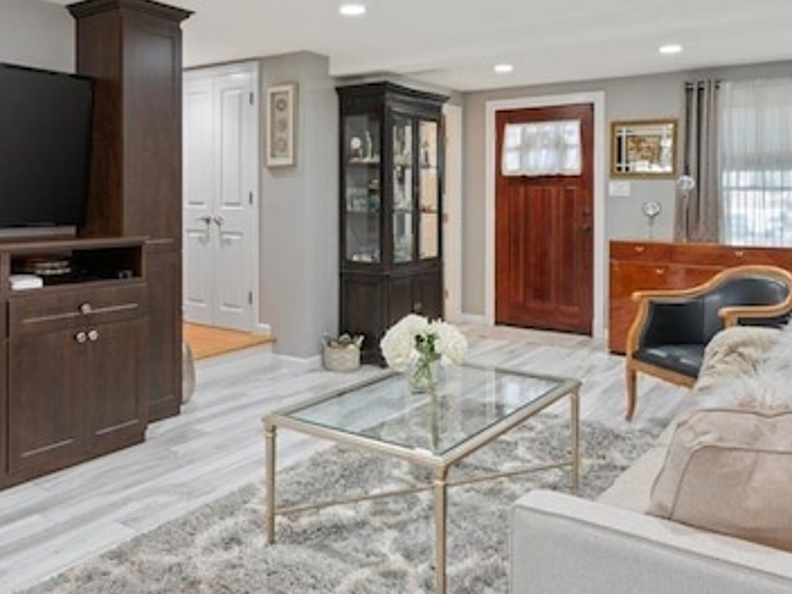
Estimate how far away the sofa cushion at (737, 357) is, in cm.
285.0
